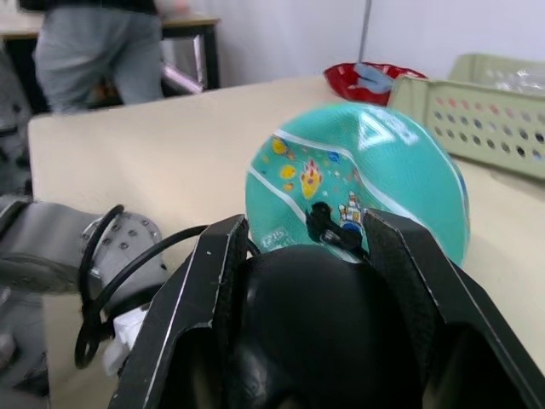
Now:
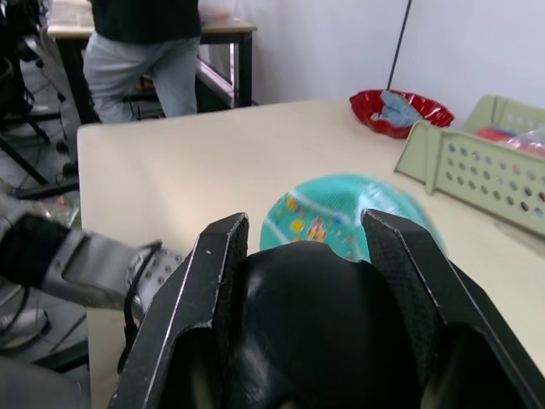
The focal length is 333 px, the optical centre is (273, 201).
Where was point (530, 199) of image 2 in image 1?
[528, 143]
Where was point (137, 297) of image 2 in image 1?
[95, 270]
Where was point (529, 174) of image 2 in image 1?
[525, 115]
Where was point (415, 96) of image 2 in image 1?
[390, 66]
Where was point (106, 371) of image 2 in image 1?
[67, 370]
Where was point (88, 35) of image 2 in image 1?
[36, 34]
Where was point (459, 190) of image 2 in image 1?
[450, 145]
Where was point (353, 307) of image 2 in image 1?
on the gripper
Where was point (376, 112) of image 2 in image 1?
[352, 84]
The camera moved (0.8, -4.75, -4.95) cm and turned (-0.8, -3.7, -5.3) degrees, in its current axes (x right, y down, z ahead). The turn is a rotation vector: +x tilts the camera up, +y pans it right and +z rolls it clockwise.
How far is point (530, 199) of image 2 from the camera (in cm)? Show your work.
Match in image 1: (528, 143)
Lens distortion: too large to triangulate
Estimated depth ~ 44.8 cm
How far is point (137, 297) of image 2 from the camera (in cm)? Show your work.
Match in image 1: (95, 270)
Lens distortion: small
Corrected for the turn = (95, 270) rotated by (0.8, 3.7, 5.3) degrees = (117, 248)
Disparity in y = 248 - 297 = -49 px
Pixels from centre = 248 - 201 = 47 px
Depth = (focal length * move down - pixels from centre * move ahead) / disparity = (333 * (-4.75) - 47 * (-4.95)) / (-49) = (-1581.75 - (-232.65)) / (-49) = -1349.1 / (-49) = 27.5 cm
